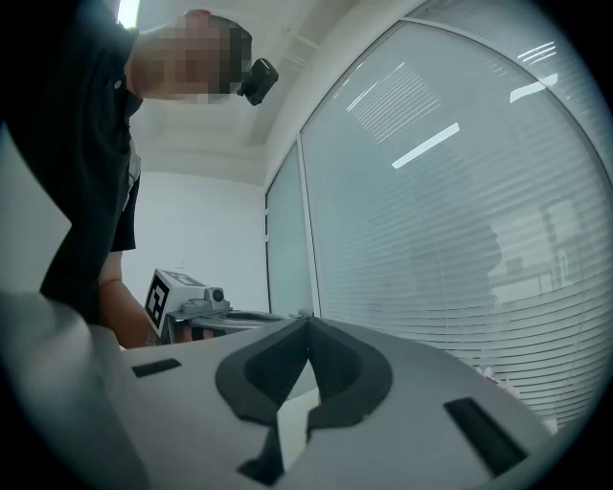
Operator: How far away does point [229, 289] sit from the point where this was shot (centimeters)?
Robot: 135.2 cm
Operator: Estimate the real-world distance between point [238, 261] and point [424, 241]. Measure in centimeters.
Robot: 157.9 cm
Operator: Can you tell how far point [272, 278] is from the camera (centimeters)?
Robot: 142.1 cm
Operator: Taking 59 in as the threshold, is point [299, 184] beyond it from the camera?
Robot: No
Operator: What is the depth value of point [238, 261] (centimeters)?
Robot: 147.5 cm
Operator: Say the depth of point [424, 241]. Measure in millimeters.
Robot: 346 mm
